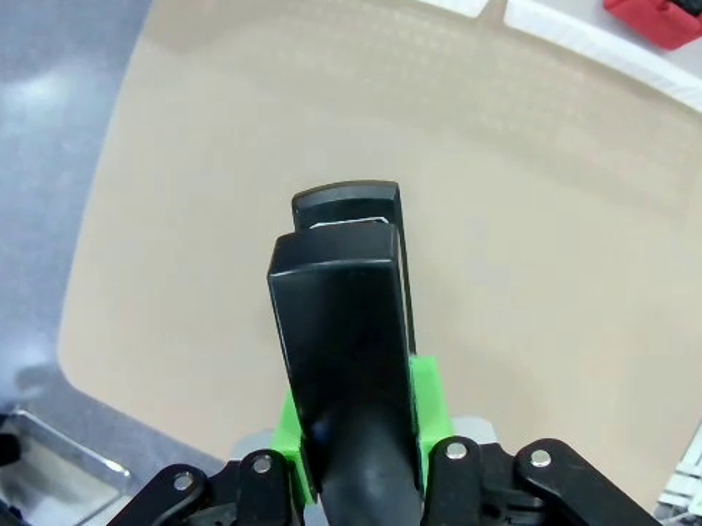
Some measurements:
<question>What's the distance between the spot at column 505, row 79 and the black stapler at column 348, row 371? (in inches) Number only.</question>
<answer>13.4</answer>
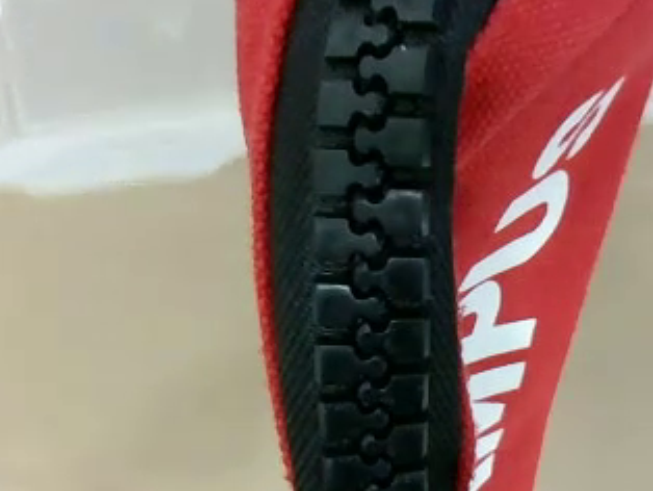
<question>What's the distance between the pouch at column 558, row 207 and the spot at column 431, row 140? (in inches) Number only.</question>
<answer>2.0</answer>
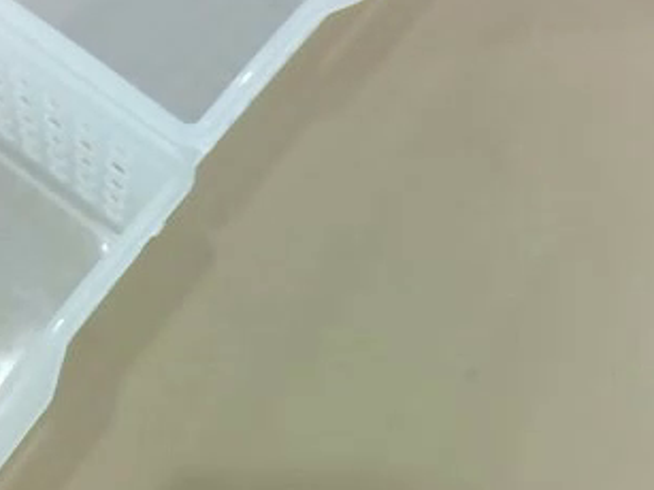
<question>What's the distance between the spot at column 552, row 390 and the spot at column 548, row 480? (in inches) Number only.</question>
<answer>1.4</answer>
